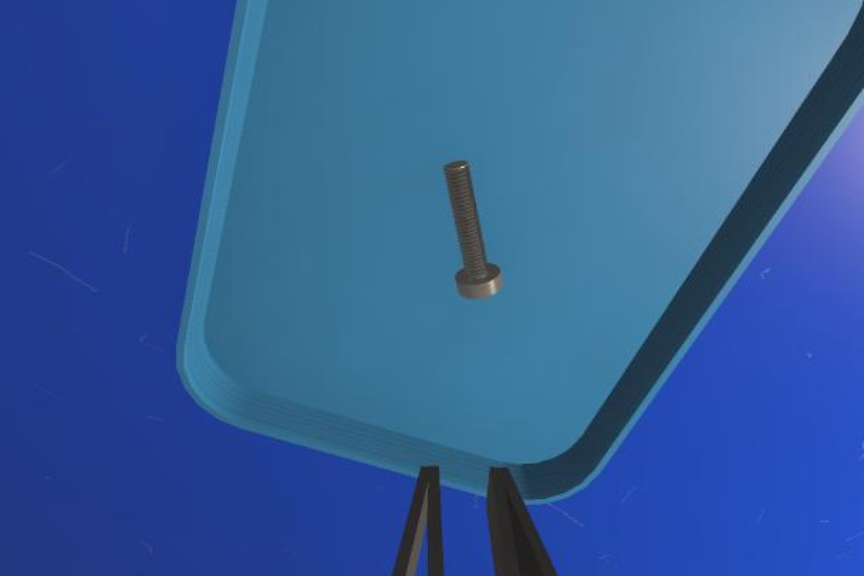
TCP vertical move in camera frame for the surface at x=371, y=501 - down
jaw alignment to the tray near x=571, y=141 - right 0.050m; up 0.033m
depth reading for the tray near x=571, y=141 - 0.205m
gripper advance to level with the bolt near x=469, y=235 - 0.118m
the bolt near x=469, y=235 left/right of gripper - right
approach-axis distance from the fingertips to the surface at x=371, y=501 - 0.132m
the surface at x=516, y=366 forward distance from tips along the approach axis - 0.130m
